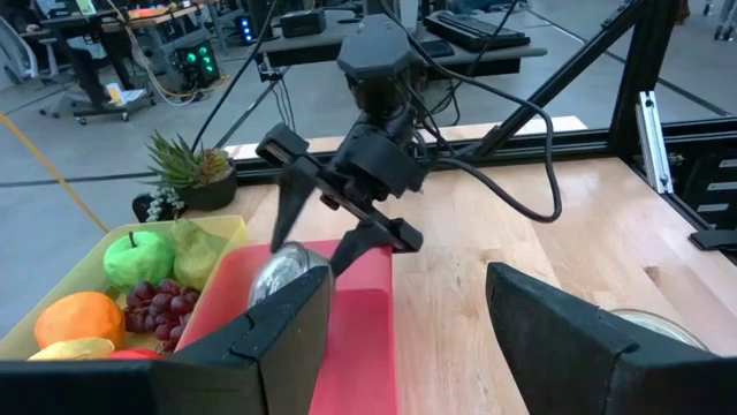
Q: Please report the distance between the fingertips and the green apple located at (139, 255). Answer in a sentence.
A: The straight-line distance between the gripper tips and the green apple located at (139, 255) is 41.5 cm.
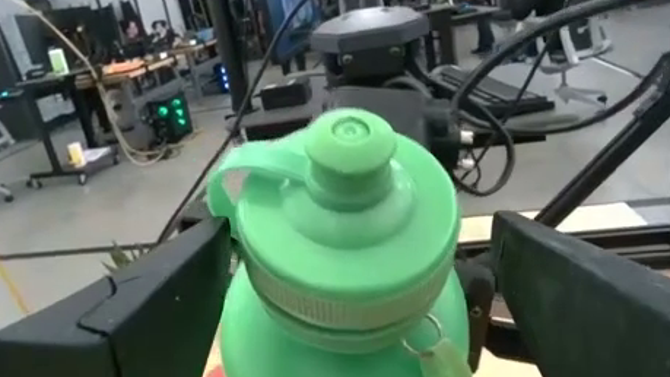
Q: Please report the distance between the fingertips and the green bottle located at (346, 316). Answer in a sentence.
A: The straight-line distance between the gripper tips and the green bottle is 2.3 cm.
